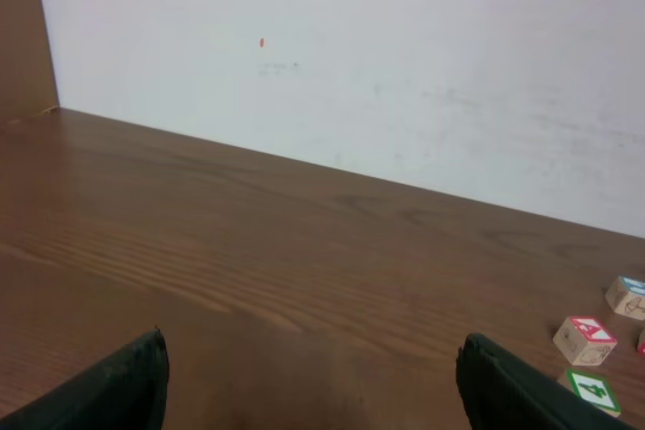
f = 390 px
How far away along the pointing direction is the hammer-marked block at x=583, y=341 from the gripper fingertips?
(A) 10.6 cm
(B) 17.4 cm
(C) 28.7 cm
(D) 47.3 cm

B

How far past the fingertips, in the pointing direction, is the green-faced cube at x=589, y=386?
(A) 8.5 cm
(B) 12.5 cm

B

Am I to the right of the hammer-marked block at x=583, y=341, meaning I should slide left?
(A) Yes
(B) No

B

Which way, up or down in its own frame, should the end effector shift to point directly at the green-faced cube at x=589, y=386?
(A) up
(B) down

B

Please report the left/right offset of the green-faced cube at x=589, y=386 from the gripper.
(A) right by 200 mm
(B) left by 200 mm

A

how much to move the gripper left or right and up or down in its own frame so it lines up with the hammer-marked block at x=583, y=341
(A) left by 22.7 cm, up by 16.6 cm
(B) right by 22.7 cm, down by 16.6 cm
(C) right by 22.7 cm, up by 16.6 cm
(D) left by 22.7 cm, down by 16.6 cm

B

